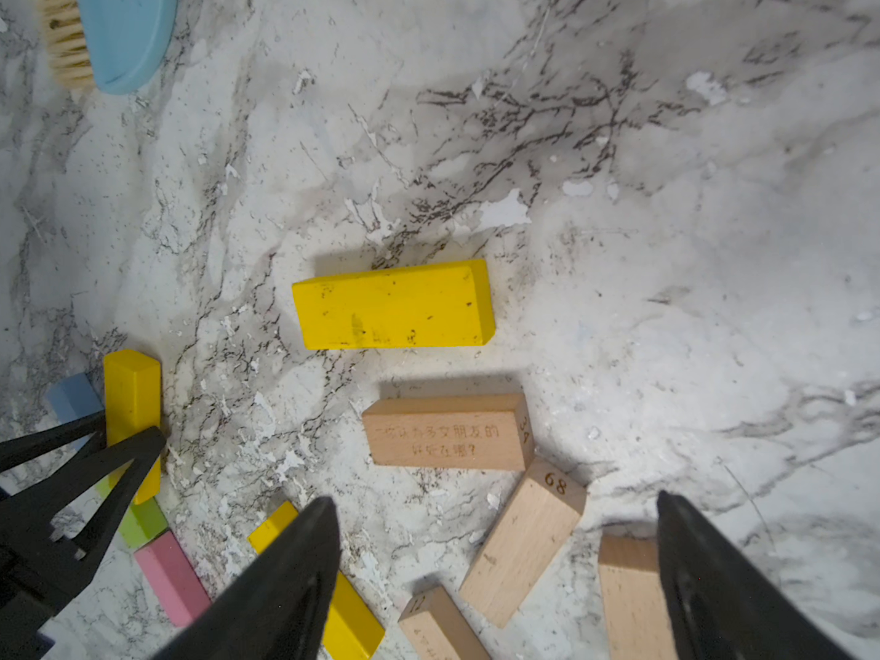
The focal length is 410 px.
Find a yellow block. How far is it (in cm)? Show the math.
Pixel: (407, 307)
Edges: (389, 270), (398, 347)
Span in the image = √((398 - 389)² + (347 - 270)²) = 78 px
Actual span ≈ 3.1 cm
Depth = focal length · actual span / span in the image = 410 · 3.1 / 78 = 16.3 cm
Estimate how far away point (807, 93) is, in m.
0.118
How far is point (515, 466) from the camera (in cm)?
16.5
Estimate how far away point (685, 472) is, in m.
0.155
